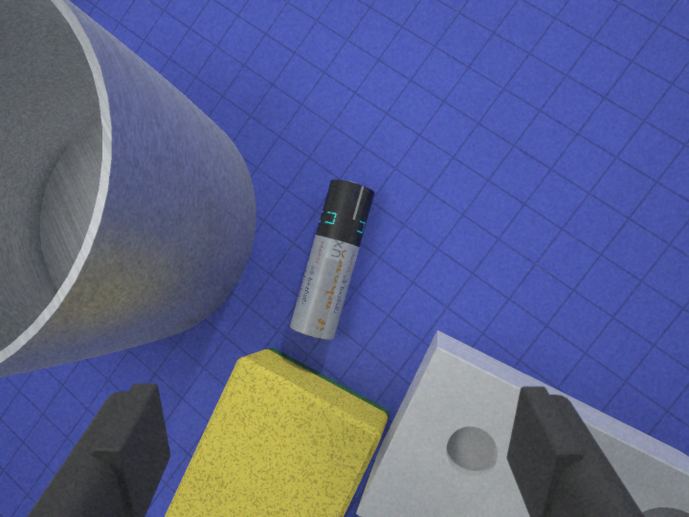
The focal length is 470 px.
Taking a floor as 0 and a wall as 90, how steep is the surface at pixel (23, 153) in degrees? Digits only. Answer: 87
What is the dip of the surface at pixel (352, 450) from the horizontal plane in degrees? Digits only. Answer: 0
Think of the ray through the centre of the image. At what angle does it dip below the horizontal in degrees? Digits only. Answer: 78
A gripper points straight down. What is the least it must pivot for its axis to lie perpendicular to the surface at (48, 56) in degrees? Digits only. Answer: 89
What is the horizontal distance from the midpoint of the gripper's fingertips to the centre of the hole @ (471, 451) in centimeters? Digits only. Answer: 4
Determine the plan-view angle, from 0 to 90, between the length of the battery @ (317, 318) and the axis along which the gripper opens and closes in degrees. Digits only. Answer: 75
